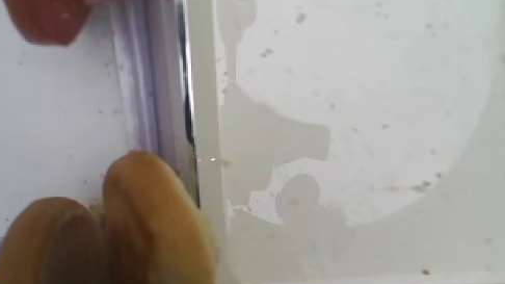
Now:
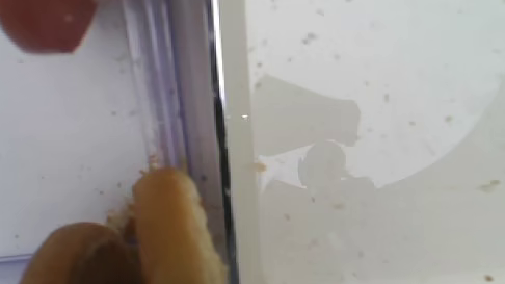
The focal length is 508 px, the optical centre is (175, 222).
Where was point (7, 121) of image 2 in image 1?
[5, 113]
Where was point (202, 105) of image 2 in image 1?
[176, 107]
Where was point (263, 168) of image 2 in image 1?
[228, 164]
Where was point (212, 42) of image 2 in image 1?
[185, 50]
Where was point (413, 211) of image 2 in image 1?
[357, 208]
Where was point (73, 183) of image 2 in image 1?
[60, 172]
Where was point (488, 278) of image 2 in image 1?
[426, 272]
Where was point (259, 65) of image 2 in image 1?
[225, 73]
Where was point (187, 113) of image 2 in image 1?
[163, 113]
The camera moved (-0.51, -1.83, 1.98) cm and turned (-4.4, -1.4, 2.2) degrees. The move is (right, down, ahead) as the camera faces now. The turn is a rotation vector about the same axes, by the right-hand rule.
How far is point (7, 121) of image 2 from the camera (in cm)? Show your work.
In image 1: (5, 113)
Lens distortion: small
Without the rotation = (5, 113) rotated by (4.4, 1.4, -2.2) degrees = (11, 79)
Shift in y = 79 - 121 = -42 px
Pixels from centre = 79 - 222 = -143 px
Depth = (focal length * move down - pixels from centre * move ahead) / shift = (508 * (-1.83) - (-143) * 1.98) / (-42) = (-929.64 - (-283.14)) / (-42) = -646.5 / (-42) = 15.4 cm
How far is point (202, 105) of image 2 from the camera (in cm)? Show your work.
In image 1: (176, 107)
Lens distortion: small
Without the rotation = (176, 107) rotated by (4.4, 1.4, -2.2) degrees = (183, 65)
Shift in y = 65 - 105 = -40 px
Pixels from centre = 65 - 222 = -157 px
Depth = (focal length * move down - pixels from centre * move ahead) / shift = (508 * (-1.83) - (-157) * 1.98) / (-40) = (-929.64 - (-310.86)) / (-40) = -618.78 / (-40) = 15.5 cm
